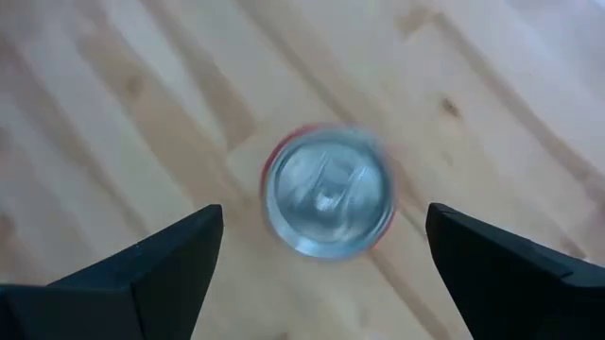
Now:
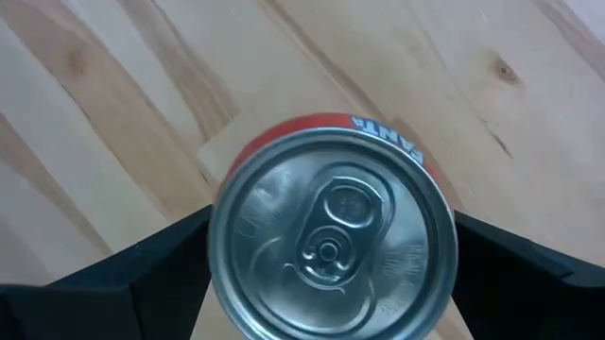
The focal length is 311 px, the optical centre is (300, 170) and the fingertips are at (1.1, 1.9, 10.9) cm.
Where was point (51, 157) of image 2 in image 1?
[107, 157]
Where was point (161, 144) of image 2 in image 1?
[194, 149]
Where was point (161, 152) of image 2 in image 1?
[193, 155]
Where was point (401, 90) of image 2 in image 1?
[379, 119]
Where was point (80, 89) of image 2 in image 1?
[134, 107]
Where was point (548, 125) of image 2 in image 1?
[482, 148]
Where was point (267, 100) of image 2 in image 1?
[278, 120]
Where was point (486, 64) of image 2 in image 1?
[437, 102]
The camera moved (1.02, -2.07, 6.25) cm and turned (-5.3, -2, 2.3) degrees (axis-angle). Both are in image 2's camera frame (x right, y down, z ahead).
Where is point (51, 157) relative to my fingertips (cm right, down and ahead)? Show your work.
Same point in image 1: (107, 157)
Lens distortion: small
Corrected for the turn = (107, 157) rotated by (5.3, 2, -2.3) degrees = (120, 136)
Disparity in x = 120 - 51 = 69 px
Pixels from centre = 120 - 300 = -180 px
Depth = (focal length × move right - pixels from centre × move ahead) / disparity = (311 × 1.02 - (-180) × 6.25) / 69 = (317.22 - (-1125)) / 69 = 1442.22 / 69 = 20.9 cm
Right of the camera ≈ -17.0 cm
Down from the camera ≈ -0.9 cm
From the fingertips = (right, down, depth) - fingertips = (-17.0, -0.9, 20.9) - (1.1, 1.9, 10.9) = (-18.1, -2.8, 10.0) cm
Between the fingers? no
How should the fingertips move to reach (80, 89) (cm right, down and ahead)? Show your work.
Same point in image 1: (134, 107)
Lens distortion: small
Corrected for the turn = (134, 107) rotated by (5.3, 2, -2.3) degrees = (141, 84)
Disparity in x = 141 - 80 = 61 px
Pixels from centre = 141 - 300 = -159 px
Depth = (focal length × move right - pixels from centre × move ahead) / disparity = (311 × 1.02 - (-159) × 6.25) / 61 = (317.22 - (-993.75)) / 61 = 1310.97 / 61 = 21.5 cm
Right of the camera ≈ -15.4 cm
Down from the camera ≈ -5.7 cm
From the fingertips = (right, down, depth) - fingertips = (-15.4, -5.7, 21.5) - (1.1, 1.9, 10.9) = (-16.5, -7.6, 10.6) cm
Between the fingers? no
